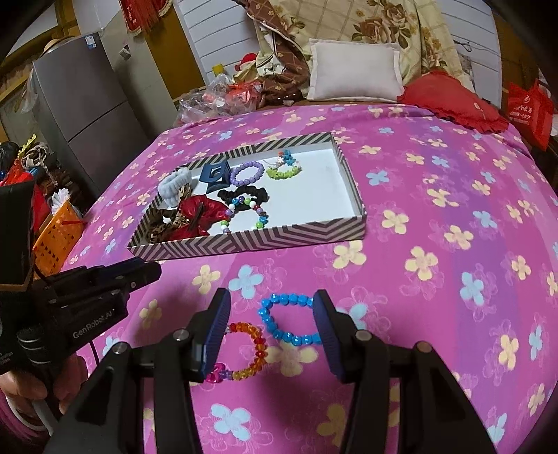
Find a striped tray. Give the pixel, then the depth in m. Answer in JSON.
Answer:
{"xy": [262, 240], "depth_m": 0.235}

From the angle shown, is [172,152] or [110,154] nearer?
[172,152]

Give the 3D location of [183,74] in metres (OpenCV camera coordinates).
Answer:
(-0.562, -1.083, 1.012)

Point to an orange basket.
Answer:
[58, 240]

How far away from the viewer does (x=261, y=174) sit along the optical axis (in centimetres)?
35.8

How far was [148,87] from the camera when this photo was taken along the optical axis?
1179 mm

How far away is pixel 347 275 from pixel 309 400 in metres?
0.13

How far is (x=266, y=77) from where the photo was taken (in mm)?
756

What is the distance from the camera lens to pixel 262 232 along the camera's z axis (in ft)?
0.73

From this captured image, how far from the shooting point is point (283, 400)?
14.1cm

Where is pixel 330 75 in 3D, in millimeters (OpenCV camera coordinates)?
(253, -674, 662)

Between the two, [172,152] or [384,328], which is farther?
[172,152]

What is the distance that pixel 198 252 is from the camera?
0.861ft

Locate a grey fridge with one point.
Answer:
(87,115)

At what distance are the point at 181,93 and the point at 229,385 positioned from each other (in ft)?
5.29

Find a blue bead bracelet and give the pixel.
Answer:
(289, 299)

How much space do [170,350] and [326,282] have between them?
16.8 cm

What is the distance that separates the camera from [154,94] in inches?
48.27

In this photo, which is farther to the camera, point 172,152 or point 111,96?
point 111,96

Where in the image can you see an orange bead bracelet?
[258, 343]

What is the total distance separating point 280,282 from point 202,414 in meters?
0.16

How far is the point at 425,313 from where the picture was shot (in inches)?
5.92
